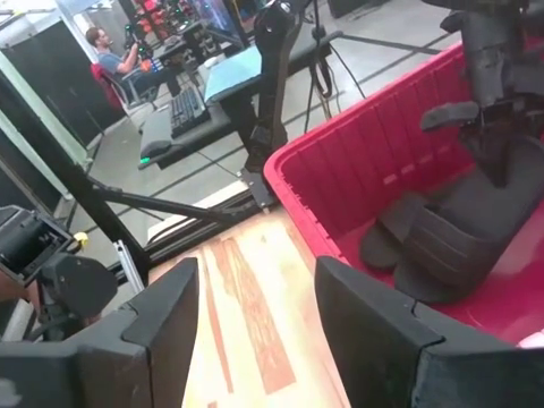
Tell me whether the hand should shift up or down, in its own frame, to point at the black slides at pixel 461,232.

Down.

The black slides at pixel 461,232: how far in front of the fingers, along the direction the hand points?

11.6 inches.

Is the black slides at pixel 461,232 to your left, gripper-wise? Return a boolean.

False

